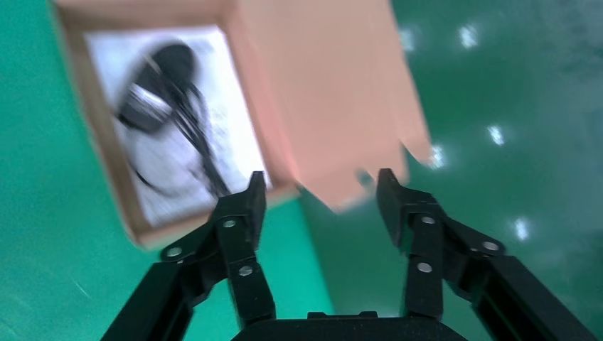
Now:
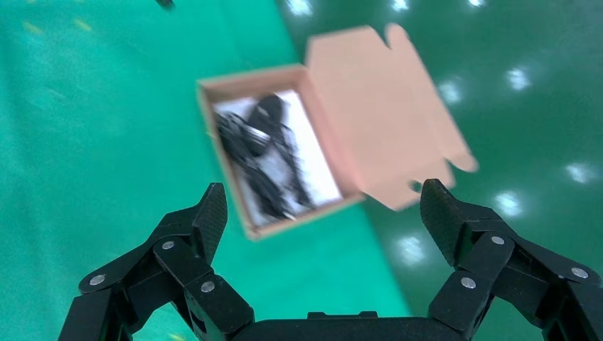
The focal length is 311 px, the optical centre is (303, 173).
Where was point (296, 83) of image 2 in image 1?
[222, 18]
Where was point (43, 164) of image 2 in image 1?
out of view
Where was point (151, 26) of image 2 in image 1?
out of view
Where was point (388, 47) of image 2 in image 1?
out of view
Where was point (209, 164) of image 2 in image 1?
[73, 132]
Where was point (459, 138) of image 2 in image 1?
[420, 118]
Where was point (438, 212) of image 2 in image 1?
on the gripper
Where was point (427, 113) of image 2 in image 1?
[389, 83]
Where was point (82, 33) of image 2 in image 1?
out of view
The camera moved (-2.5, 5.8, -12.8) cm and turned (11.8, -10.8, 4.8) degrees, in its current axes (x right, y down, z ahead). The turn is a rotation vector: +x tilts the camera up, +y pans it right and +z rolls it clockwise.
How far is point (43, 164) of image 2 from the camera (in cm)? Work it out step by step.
Match in image 1: out of view, so can't triangulate
Estimated depth ≈ 39.8 cm
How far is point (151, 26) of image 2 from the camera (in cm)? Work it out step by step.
Match in image 1: out of view, so can't triangulate
Estimated depth ≈ 51.8 cm
